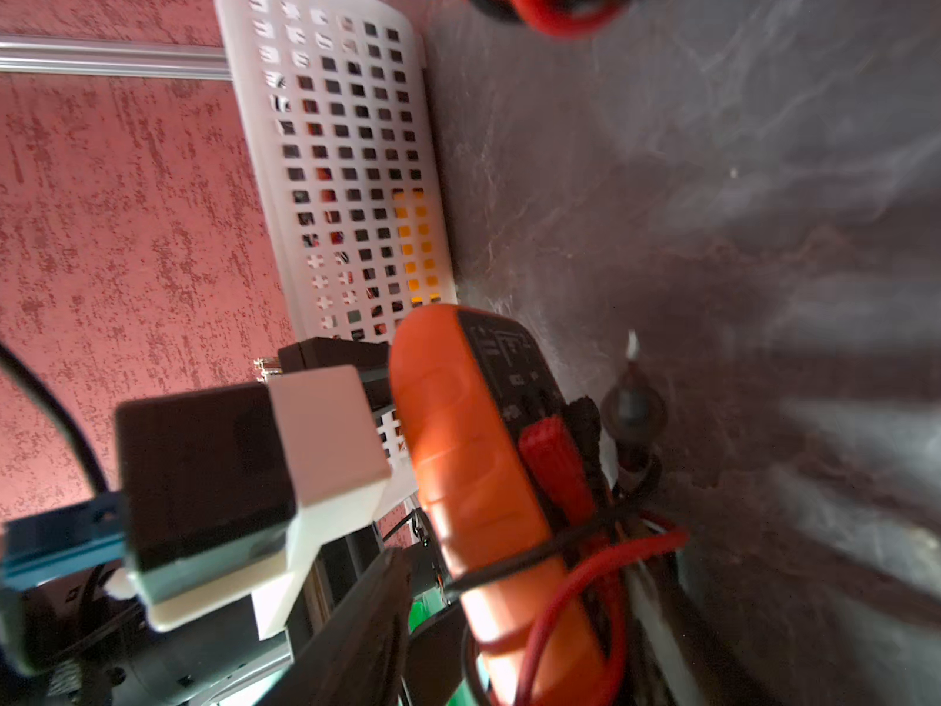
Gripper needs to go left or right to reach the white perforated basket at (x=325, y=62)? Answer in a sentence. In the photo, the white perforated basket is found to the left of the gripper.
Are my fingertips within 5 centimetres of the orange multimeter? Yes.
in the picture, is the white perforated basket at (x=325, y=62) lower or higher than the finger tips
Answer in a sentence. The white perforated basket at (x=325, y=62) is higher in the picture.
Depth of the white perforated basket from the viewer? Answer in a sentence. The distance from the camera to the white perforated basket is 20.7 centimetres.
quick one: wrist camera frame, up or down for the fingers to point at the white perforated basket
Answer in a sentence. To be aimed dead at the white perforated basket, I should move in my camera view up.
